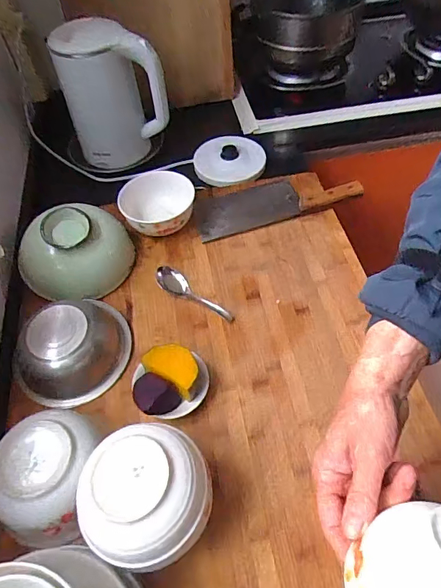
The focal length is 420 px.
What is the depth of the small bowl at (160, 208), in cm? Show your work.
Edges: (116, 202), (194, 202)
Actual size ≈ 13.1 cm
Size in pixels = 194 − 116 = 78 px
Depth = focal length × actual size ÷ size in pixels = 420 × 13.1 ÷ 78 = 70.5 cm
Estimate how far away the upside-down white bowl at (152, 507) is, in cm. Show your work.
Edges: (143, 422), (143, 573)
Actual size ≈ 13.9 cm
Size in pixels = 573 − 422 = 151 px
Depth = focal length × actual size ÷ size in pixels = 420 × 13.9 ÷ 151 = 38.7 cm
